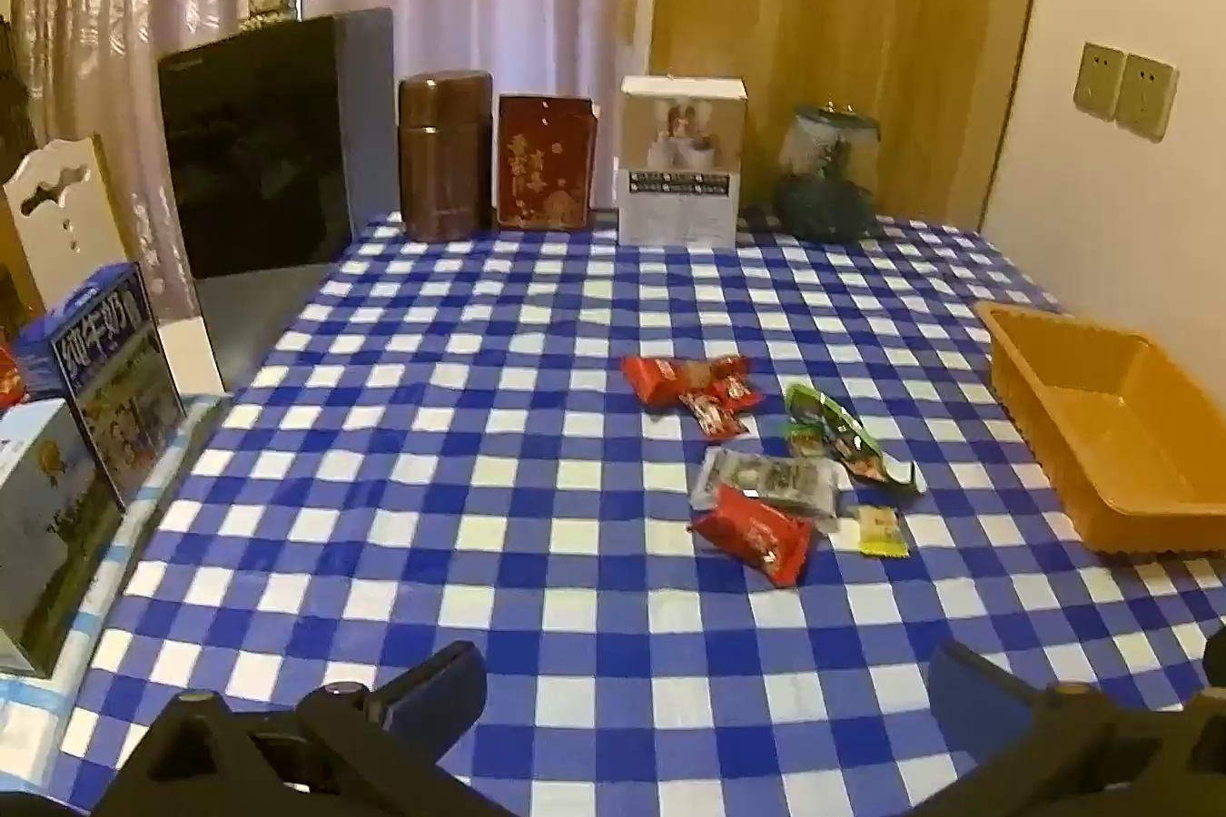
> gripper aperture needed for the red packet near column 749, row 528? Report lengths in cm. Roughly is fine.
3 cm
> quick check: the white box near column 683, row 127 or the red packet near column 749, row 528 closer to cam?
the red packet
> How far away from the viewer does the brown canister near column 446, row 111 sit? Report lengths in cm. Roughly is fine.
61 cm
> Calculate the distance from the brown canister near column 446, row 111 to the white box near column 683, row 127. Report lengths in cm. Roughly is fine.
26 cm
